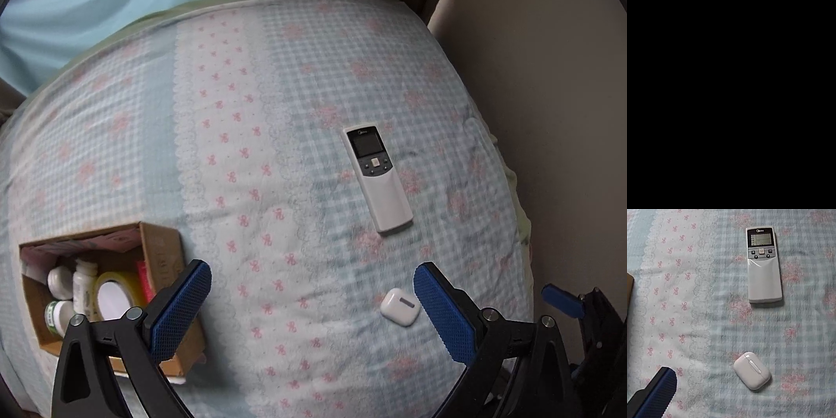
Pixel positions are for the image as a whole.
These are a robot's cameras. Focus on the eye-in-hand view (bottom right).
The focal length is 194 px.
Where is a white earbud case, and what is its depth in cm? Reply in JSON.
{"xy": [752, 374], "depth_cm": 29.0}
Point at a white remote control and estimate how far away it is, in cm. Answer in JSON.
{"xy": [764, 264], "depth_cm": 33.0}
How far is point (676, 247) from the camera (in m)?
0.369
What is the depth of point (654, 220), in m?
0.398
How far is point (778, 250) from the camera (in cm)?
35.0
